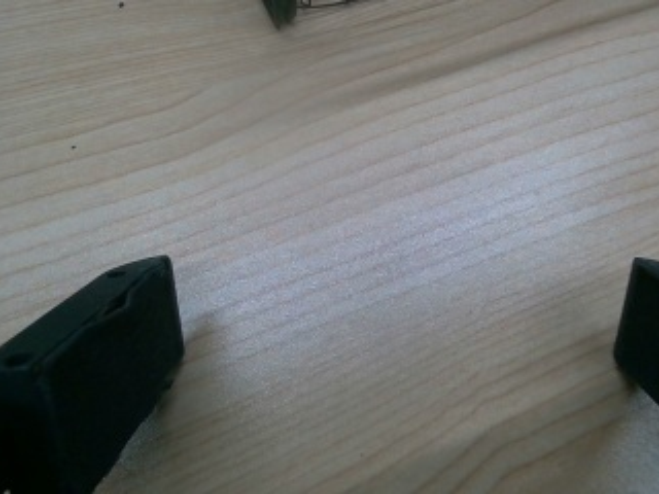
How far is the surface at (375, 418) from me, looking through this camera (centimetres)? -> 9.1
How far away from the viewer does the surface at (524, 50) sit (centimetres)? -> 13.5
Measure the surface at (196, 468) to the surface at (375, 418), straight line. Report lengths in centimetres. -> 3.7
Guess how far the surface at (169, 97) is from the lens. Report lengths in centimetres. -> 13.2
